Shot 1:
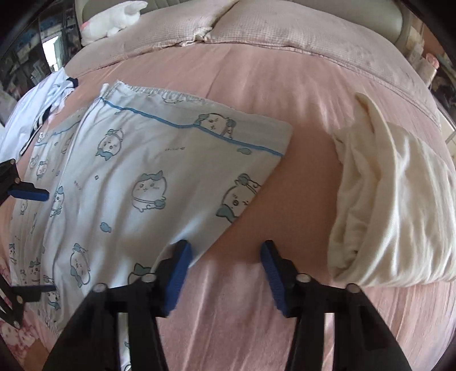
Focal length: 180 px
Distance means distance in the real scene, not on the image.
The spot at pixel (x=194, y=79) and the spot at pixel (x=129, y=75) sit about 200mm from each other.
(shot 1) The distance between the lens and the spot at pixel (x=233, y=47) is 292mm.
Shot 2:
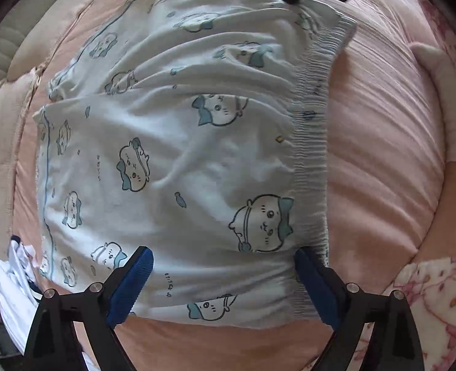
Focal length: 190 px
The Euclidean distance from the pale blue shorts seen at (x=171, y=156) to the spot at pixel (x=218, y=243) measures 57mm.
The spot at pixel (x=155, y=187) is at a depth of 110mm.
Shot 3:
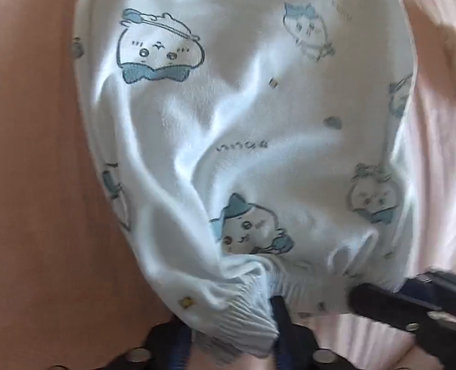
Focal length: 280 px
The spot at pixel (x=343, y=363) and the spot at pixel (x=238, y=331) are 41mm apart.
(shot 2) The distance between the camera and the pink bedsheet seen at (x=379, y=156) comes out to 88mm.
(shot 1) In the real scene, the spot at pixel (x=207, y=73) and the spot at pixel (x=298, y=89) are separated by 161mm, point to point.
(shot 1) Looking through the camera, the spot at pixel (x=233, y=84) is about 241mm away.
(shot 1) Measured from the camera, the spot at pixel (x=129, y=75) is 293mm away.
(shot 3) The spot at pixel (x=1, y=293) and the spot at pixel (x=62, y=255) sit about 47mm from each other.
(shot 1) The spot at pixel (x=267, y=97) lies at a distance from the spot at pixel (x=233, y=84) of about 62mm.
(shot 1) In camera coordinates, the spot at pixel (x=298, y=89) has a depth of 234mm.
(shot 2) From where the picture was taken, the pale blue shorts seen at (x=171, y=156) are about 108mm away.
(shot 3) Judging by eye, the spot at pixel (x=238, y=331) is 92mm from the camera.
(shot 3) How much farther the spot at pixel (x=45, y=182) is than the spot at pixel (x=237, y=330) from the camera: 27mm.
